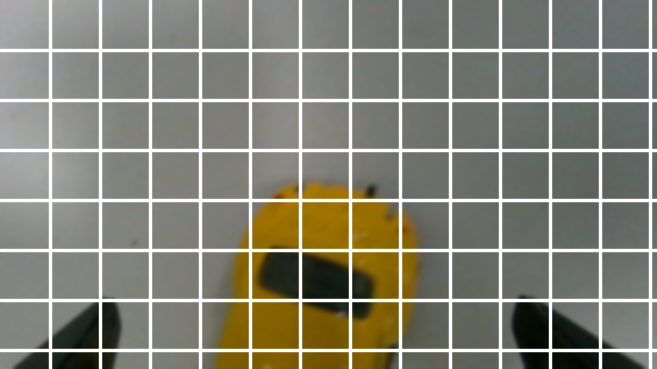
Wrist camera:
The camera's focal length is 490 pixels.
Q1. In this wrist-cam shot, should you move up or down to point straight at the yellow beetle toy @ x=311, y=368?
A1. down

